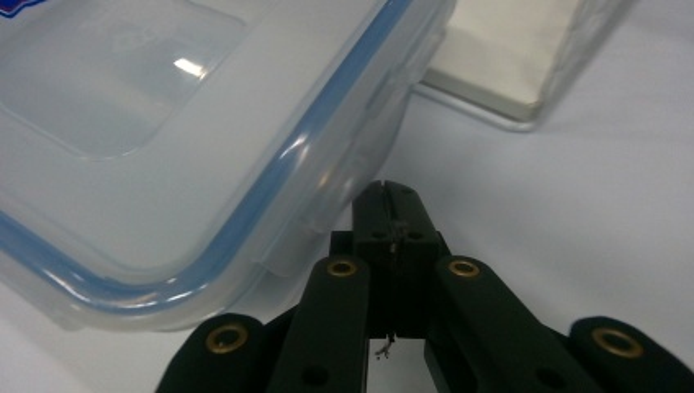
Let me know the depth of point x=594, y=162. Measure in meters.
0.137 m
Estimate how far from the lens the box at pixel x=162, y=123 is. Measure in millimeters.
151 mm
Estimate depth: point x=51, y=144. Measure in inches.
5.8 in
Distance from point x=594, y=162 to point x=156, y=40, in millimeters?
202 mm
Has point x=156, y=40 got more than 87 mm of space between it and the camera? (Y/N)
Y
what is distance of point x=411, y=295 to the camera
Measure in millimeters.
78 mm
